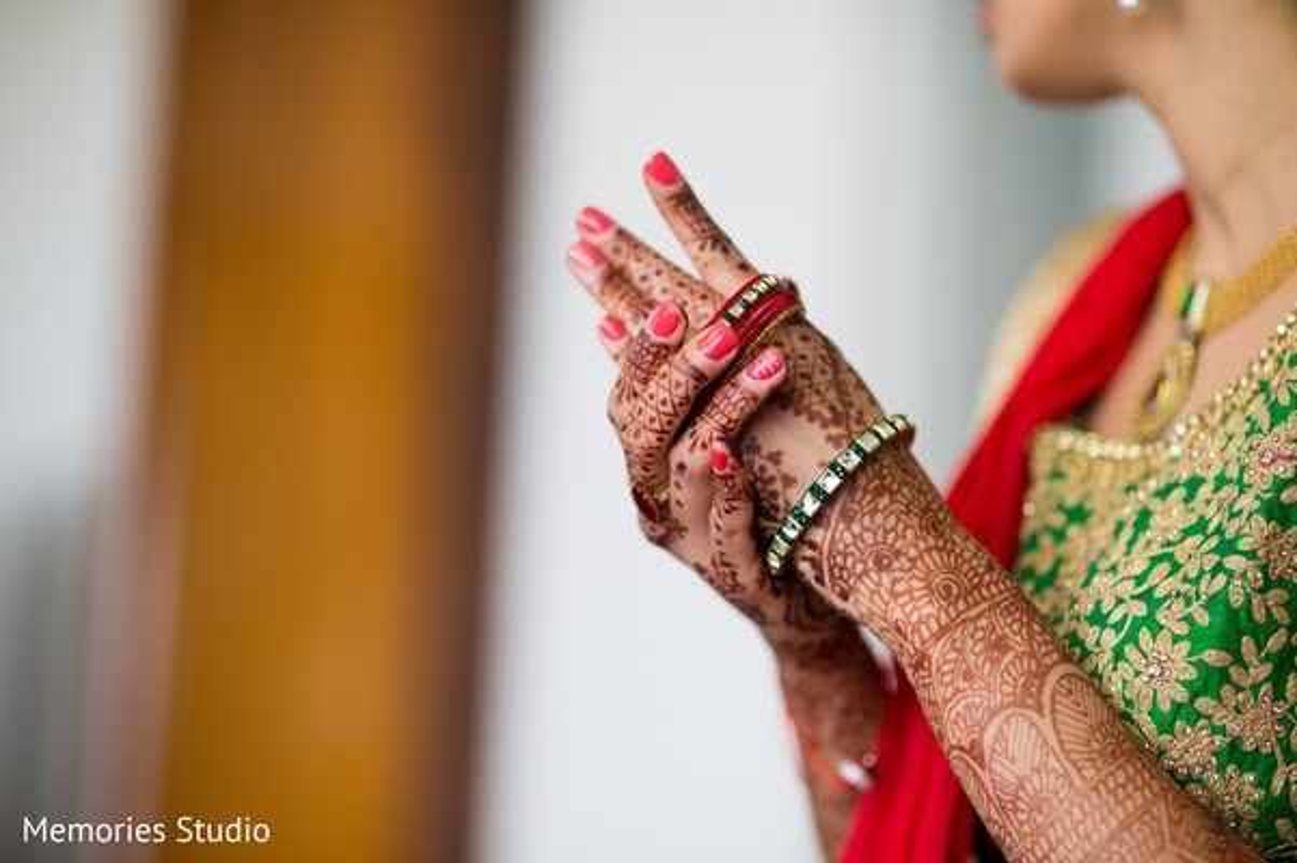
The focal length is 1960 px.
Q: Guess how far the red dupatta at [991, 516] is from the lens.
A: Roughly 76.4 centimeters.
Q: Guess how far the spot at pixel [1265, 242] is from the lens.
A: Roughly 72.5 centimeters.
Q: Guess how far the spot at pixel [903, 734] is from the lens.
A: Roughly 73.2 centimeters.
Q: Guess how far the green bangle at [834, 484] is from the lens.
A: Roughly 61.3 centimeters.
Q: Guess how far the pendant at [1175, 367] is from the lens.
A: Roughly 74.1 centimeters.
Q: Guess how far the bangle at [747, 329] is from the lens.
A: Roughly 60.9 centimeters.
